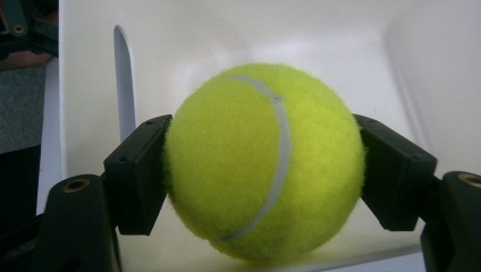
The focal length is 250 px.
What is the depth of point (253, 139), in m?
0.07
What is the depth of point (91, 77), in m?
0.11
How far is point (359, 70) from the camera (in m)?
0.25
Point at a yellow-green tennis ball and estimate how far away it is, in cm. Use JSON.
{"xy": [264, 153], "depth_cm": 6.7}
